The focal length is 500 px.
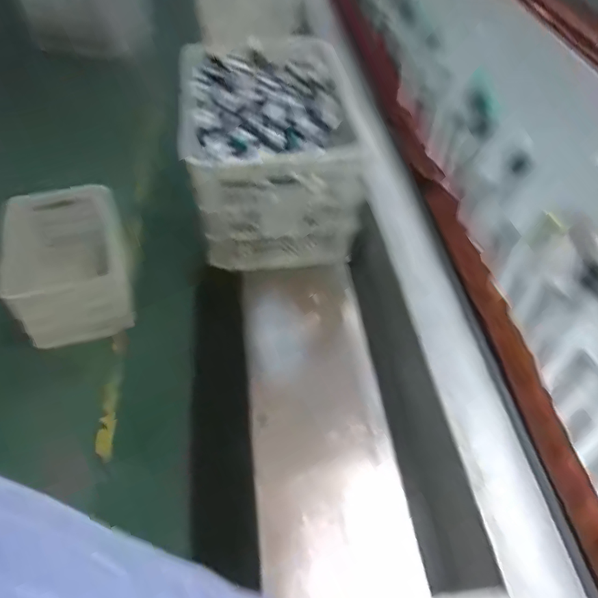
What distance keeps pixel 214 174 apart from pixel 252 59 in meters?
0.43

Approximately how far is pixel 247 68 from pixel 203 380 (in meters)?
1.29

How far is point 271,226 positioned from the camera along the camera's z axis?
1.05 meters

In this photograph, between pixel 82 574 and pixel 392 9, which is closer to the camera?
pixel 82 574

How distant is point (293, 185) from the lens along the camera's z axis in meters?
1.00

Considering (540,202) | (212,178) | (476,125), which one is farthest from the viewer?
(540,202)

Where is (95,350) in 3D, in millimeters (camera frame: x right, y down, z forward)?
(-747, 189, 1847)

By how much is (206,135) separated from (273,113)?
172 mm

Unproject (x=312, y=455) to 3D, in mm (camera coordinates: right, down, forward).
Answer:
(23, 269, 868)

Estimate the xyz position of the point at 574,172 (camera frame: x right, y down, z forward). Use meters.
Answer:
(0.613, -0.283, 1.121)

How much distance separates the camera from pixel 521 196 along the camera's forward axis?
1188 millimetres

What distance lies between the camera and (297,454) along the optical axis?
0.88m

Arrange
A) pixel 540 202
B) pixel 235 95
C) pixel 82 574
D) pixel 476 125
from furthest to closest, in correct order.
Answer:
pixel 540 202 → pixel 235 95 → pixel 476 125 → pixel 82 574

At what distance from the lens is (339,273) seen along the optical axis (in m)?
1.18

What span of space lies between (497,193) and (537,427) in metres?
0.34

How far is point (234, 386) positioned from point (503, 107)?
146.4 centimetres

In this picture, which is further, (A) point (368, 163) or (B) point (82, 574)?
(A) point (368, 163)

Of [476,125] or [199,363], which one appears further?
[199,363]

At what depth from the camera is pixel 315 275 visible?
1198 millimetres

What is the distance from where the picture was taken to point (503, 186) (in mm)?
738

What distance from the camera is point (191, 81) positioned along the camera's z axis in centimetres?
106.3

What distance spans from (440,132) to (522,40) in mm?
302

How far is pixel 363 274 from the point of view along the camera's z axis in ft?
3.77
